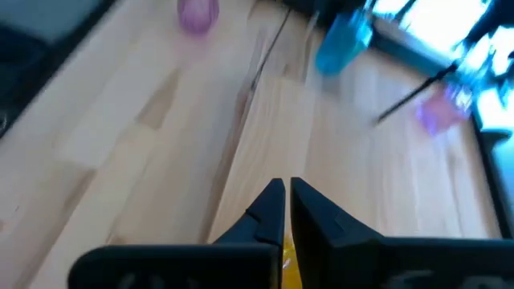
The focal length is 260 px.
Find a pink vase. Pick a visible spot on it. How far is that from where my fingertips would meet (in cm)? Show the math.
Where the fingertips would meet: pixel (287, 190), depth ~ 10.9 cm
Pink vase: pixel (198, 11), depth ~ 37.2 cm
Ahead = object depth - fingertip depth = 37.2 - 10.9 = 26.3 cm
Right of the fingertips ~ -10.0 cm
Down from the fingertips ~ -21.0 cm
Total distance = sqrt(ahead**2 + right**2 + down**2) = sqrt(26.3**2 + (-10.0)**2 + (-21.0)**2) = 35.1 cm
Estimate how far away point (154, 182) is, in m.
0.29
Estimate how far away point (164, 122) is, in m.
0.33
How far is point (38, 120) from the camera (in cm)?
28.0
